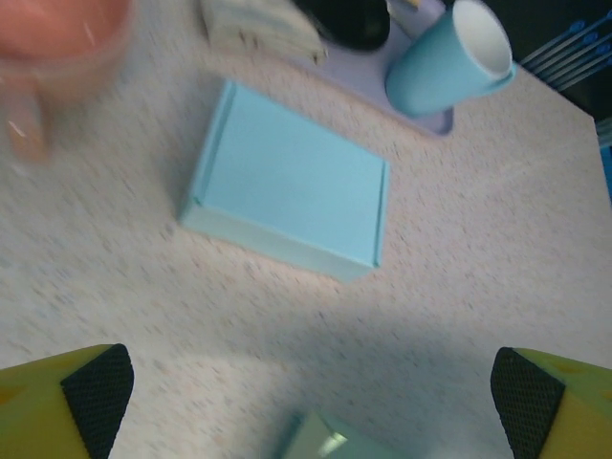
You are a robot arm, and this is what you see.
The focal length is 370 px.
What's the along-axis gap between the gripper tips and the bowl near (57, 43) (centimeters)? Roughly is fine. Around 20 cm.
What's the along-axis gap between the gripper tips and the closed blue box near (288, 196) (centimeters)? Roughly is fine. Around 18 cm.
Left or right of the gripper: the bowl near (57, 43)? Left.
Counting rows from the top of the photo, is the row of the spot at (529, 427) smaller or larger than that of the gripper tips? Larger.
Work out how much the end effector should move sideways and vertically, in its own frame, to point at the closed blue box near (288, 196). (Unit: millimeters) Left 17 mm, down 29 mm.
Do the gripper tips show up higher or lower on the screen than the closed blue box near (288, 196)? Lower.
